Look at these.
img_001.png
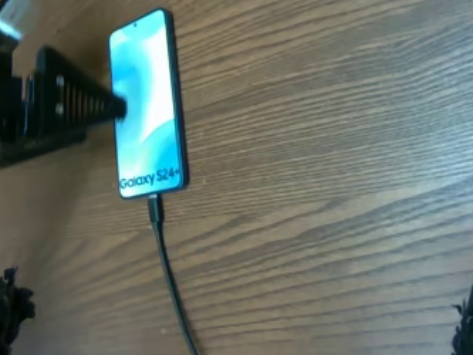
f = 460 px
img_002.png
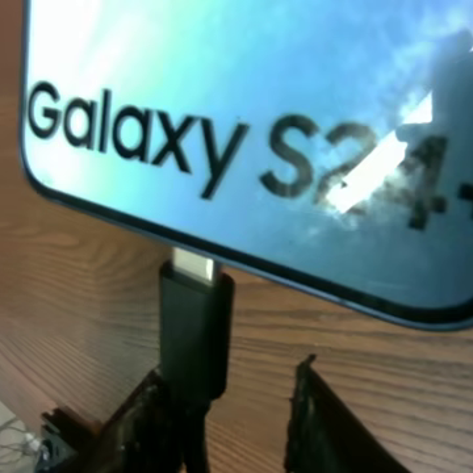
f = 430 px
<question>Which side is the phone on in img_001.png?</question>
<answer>left</answer>
